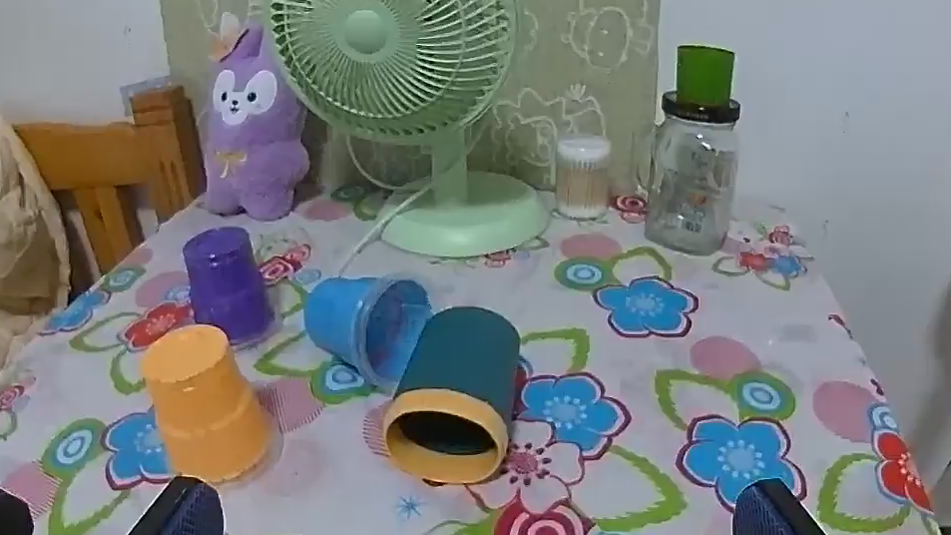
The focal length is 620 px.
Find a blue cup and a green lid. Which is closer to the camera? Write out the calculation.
Blue cup: at (362, 320), depth ≈ 37.2 cm
Green lid: at (701, 68), depth ≈ 47.7 cm
Depths: 37.2 < 47.7
Closer: blue cup
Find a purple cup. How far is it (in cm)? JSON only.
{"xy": [219, 258], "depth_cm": 41.8}
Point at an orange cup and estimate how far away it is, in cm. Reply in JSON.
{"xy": [219, 433], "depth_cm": 31.5}
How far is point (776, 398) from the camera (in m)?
0.378
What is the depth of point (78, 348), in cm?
45.5
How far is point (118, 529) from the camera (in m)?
0.301
